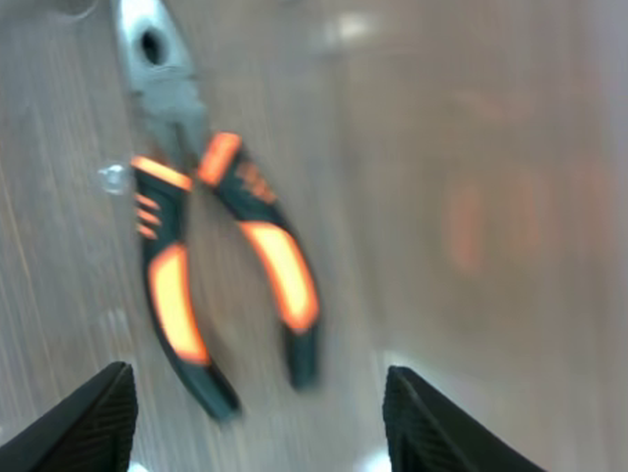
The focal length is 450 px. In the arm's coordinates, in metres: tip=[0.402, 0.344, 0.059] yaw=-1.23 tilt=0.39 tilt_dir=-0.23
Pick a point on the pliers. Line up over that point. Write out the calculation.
Pliers: pixel (155, 56)
Where the gripper would land: (220, 302)
Error right in the picture ≈ -0.021 m
Error up in the picture ≈ 0.083 m
Picture right, in the arm's axes = (cos(yaw), sin(yaw)) = (cos(-1.23), sin(-1.23)) = (0.334, -0.942)
Picture up, in the arm's axes = (-sin(yaw), cos(yaw)) = (0.942, 0.334)
Move = error right × picture right + error up × picture up = -0.021 × (0.334, -0.942) + 0.083 × (0.942, 0.334) = (0.071, 0.048) m
New position = tip + move = (0.402, 0.344) + (0.071, 0.048) = (0.473, 0.392) m
Length of the move = √(0.071² + 0.048²) = 0.086 m
Lined up to begin with (within 0.02 m)? 0.086 ≥ 0.02, so no
